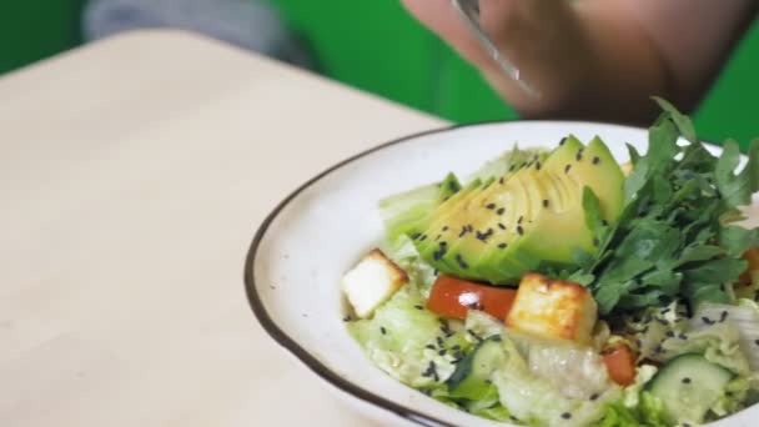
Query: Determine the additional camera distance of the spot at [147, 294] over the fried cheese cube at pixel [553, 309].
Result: Around 0.112 m.
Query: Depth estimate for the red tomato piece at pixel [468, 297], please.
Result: Around 0.553 m.
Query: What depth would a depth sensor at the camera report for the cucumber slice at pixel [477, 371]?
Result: Around 0.512 m.
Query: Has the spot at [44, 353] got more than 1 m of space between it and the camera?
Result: No.
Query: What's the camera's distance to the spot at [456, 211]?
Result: Around 0.583 m.
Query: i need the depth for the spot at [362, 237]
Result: Around 0.616 m.
